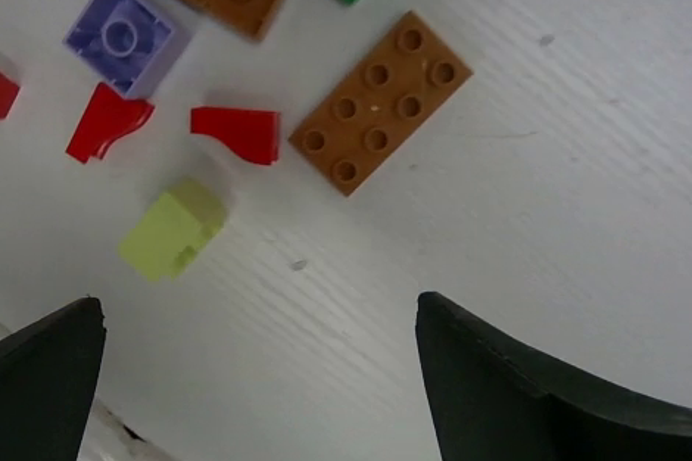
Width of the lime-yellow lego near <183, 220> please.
The breadth of the lime-yellow lego near <183, 220> is about 1.0 inches.
